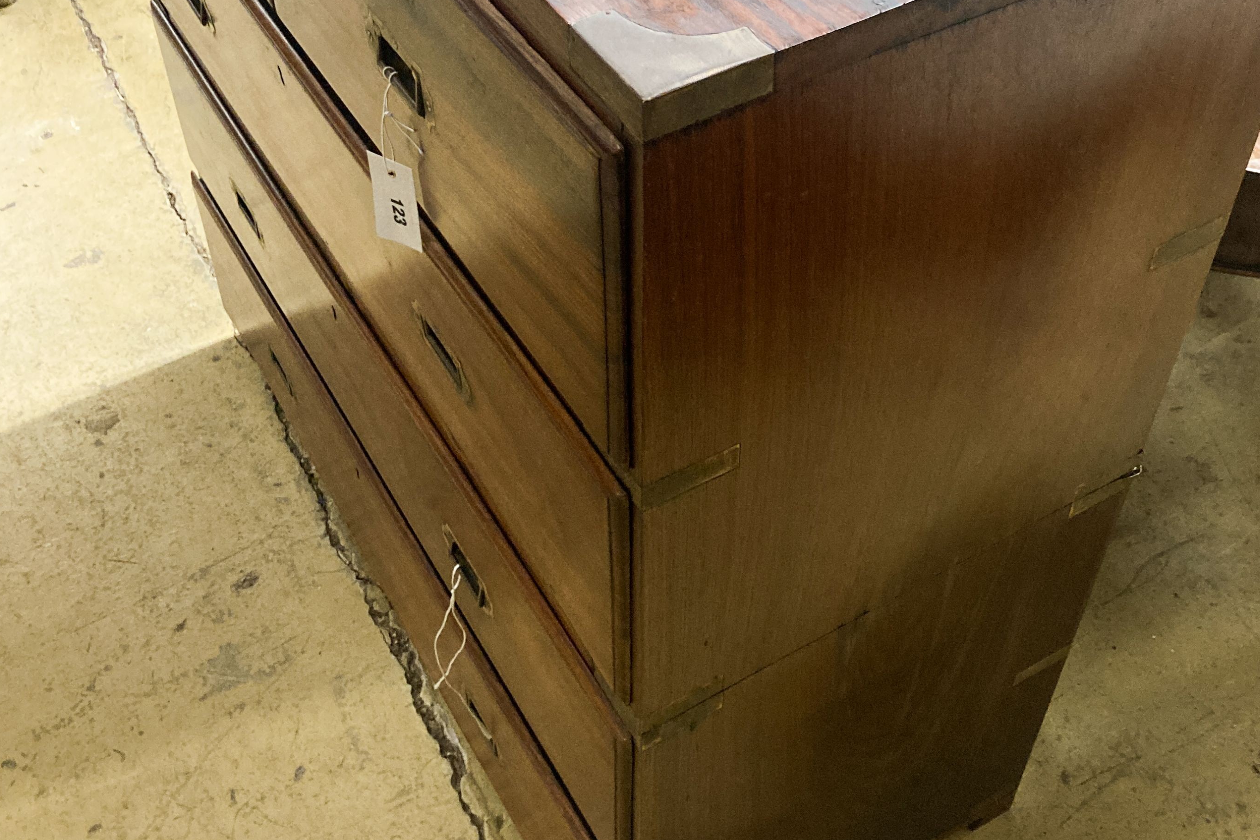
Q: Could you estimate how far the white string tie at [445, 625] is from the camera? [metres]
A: Close to 1.866 metres.
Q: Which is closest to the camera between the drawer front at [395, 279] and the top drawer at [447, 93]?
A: The top drawer is the nearer one.
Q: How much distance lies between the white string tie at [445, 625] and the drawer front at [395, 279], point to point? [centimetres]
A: About 40.0 centimetres apart.
